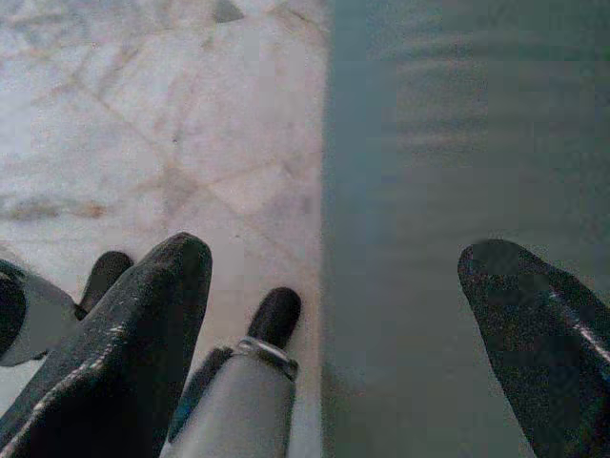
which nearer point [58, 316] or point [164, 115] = Point [58, 316].
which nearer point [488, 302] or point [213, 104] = Point [488, 302].
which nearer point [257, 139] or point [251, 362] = Point [251, 362].
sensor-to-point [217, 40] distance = 714 mm.
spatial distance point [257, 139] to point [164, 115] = 172 mm.
